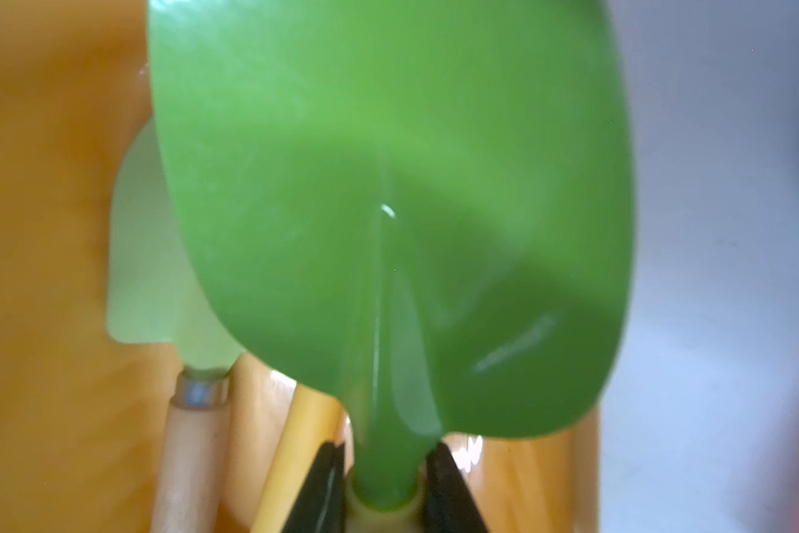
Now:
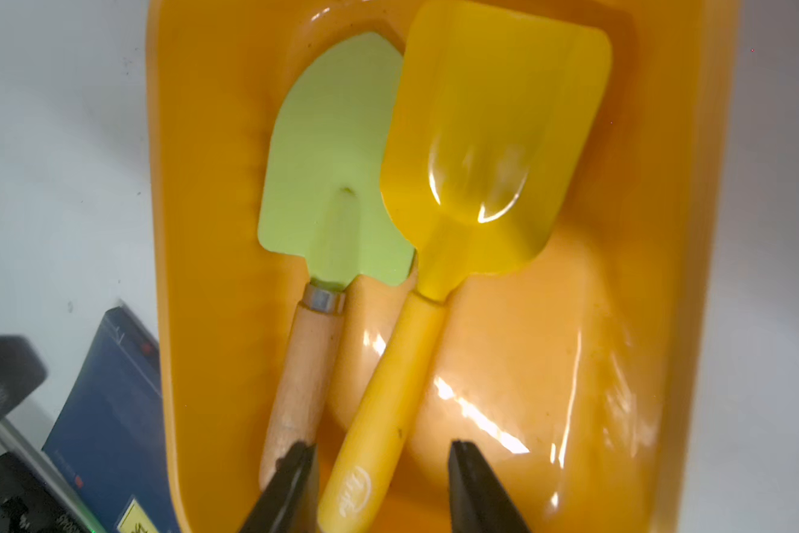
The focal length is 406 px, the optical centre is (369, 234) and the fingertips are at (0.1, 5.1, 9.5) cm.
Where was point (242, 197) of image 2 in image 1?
[83, 282]
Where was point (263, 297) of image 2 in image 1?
[126, 399]
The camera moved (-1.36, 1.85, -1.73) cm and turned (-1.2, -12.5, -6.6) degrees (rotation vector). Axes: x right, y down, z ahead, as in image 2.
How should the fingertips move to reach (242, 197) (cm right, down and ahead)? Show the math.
Match in image 1: (83, 282)
Lens distortion: small, but non-square pixels can throw off triangulation
Depth: about 17.7 cm
Right of the camera = (x - centre x) * depth / focal length = (242 - 369) * 17.7 / 406 = -5.5 cm
Down from the camera = (y - centre y) * depth / focal length = (197 - 234) * 17.7 / 406 = -1.6 cm
Offset = (right, down, depth) - fingertips = (-5.5, -1.6, 17.7) - (0.1, 5.1, 9.5) = (-5.6, -6.7, 8.2) cm
Between the fingers? no
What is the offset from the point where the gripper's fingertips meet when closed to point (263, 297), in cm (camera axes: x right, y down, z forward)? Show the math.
Match in image 1: (126, 399)
Lens distortion: small, but non-square pixels can throw off triangulation
Depth: about 19.0 cm
Right of the camera: about -5.0 cm
Down from the camera: about 2.8 cm
Offset = (right, down, depth) - fingertips = (-5.0, 2.8, 19.0) - (0.1, 5.1, 9.5) = (-5.1, -2.3, 9.5) cm
Between the fingers? no
